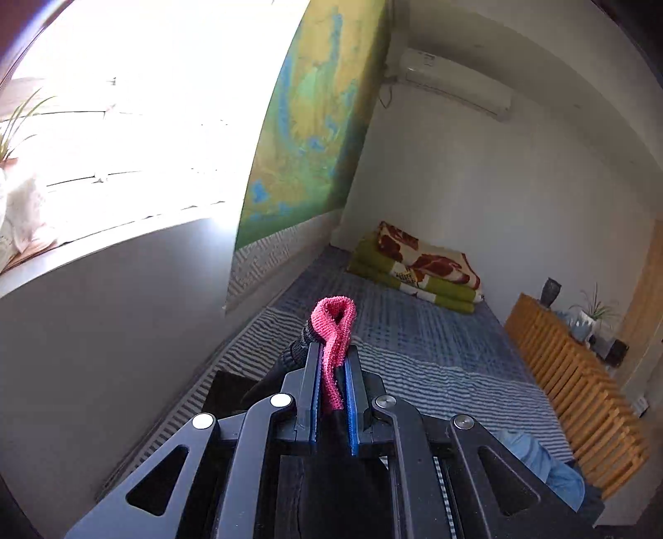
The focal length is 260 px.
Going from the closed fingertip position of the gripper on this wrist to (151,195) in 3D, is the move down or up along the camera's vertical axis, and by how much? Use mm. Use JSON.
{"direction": "up", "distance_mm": 165}

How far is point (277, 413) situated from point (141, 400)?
528 mm

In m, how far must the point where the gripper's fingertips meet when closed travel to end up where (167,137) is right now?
0.374

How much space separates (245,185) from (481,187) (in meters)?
1.822

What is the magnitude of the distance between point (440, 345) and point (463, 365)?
15.2 centimetres

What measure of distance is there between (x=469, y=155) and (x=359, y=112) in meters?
0.958

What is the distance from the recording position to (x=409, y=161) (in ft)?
5.531

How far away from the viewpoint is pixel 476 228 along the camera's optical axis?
1.727 metres

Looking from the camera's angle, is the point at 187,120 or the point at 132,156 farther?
the point at 187,120

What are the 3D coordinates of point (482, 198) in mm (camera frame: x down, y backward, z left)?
(-641, -1637, -1151)

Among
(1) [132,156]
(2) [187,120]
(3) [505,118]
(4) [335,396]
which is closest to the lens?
(4) [335,396]

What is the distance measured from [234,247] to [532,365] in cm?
152.1

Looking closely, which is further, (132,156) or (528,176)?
(528,176)

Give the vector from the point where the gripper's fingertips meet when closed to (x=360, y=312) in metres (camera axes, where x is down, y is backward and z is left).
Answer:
(0.108, -1.037, -0.126)

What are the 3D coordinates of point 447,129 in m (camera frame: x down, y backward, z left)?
(-1.146, -1.527, -0.862)

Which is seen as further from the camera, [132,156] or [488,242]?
[488,242]

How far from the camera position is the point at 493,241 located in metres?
1.714

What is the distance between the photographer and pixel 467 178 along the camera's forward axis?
1.621 m

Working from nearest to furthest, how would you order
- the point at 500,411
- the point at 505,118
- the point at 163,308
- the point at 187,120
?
the point at 187,120, the point at 163,308, the point at 500,411, the point at 505,118

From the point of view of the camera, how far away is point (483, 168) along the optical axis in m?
1.559

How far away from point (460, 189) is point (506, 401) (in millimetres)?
1510

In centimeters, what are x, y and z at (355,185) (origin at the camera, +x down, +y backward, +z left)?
(-73.5, -183.2, -16.5)

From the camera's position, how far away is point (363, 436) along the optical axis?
6.9 centimetres

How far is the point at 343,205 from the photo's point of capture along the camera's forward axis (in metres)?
1.746

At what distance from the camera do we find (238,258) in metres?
0.549

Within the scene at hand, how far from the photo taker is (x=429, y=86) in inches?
55.89

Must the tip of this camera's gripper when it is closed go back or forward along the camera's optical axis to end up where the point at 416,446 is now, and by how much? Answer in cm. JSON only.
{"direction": "back", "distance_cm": 7.4}
